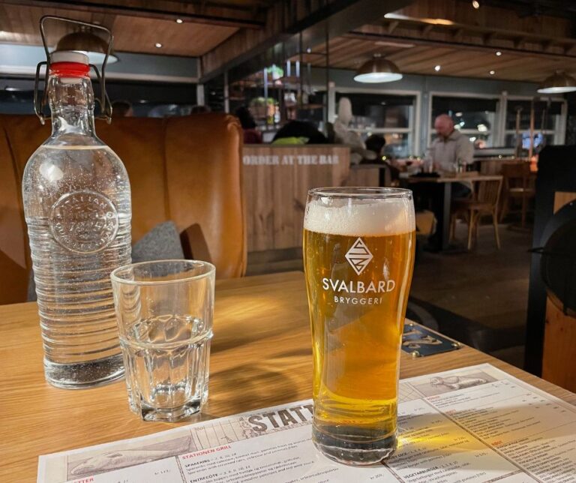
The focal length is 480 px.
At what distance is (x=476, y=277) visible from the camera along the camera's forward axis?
3.88 metres

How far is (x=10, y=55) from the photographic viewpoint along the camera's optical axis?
6.53 meters

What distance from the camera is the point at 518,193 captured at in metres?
6.95

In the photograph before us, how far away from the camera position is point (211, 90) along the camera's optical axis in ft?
24.6

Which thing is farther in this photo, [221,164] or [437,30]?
[437,30]

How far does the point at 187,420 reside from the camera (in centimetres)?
49

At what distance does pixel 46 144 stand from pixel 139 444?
0.39 m

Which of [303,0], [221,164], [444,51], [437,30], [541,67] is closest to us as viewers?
[221,164]

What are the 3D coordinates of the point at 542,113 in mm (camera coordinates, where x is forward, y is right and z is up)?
(10664, 5637, 2831)

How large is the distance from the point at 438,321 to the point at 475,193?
4.88 metres

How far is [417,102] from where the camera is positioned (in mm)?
9430

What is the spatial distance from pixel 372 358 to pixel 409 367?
0.19 meters

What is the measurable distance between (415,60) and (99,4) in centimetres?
513

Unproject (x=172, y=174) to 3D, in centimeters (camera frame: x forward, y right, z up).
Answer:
(143, -34, 20)

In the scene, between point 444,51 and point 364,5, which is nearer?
point 364,5

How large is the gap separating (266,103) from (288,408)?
6168 mm

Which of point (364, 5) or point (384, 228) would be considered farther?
point (364, 5)

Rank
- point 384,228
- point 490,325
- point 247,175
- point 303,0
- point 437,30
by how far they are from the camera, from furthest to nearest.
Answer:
point 437,30
point 303,0
point 247,175
point 490,325
point 384,228

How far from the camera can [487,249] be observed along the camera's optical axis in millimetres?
5062

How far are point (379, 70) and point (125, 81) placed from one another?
3.74m

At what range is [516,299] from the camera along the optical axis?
126 inches

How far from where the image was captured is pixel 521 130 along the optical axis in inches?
417

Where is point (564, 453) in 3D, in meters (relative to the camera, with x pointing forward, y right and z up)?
(0.42, 0.24, -0.19)
